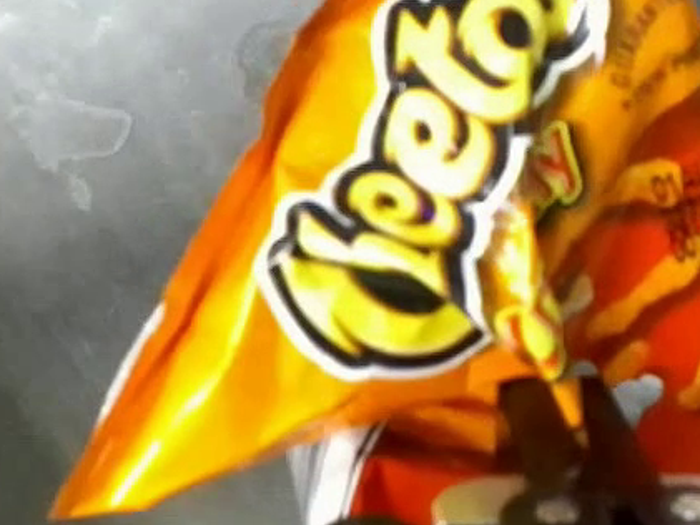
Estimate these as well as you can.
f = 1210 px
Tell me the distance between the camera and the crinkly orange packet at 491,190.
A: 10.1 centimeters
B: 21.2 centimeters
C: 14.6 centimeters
C: 14.6 centimeters
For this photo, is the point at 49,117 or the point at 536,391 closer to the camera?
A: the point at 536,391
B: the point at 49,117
A: the point at 536,391
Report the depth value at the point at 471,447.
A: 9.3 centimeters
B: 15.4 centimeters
B: 15.4 centimeters
